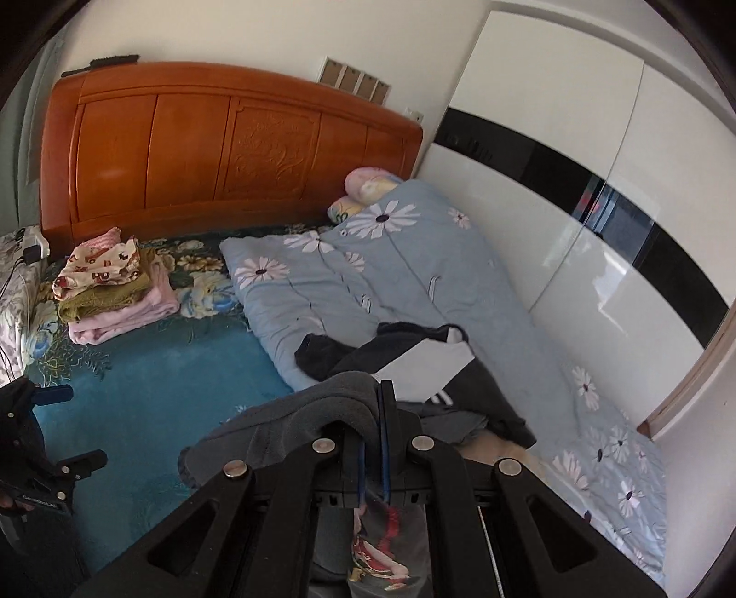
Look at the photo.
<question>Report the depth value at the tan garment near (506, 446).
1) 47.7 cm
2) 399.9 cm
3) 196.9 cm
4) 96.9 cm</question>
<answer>1) 47.7 cm</answer>
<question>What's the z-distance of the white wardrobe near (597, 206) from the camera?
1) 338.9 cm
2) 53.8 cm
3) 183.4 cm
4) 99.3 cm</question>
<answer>4) 99.3 cm</answer>
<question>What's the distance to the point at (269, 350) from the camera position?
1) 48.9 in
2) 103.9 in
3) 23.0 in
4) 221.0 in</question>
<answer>3) 23.0 in</answer>
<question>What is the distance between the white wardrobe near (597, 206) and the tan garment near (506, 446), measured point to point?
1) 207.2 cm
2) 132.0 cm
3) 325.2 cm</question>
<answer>2) 132.0 cm</answer>
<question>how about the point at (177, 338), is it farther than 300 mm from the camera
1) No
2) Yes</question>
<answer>2) Yes</answer>
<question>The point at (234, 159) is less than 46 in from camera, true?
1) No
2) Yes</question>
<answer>2) Yes</answer>
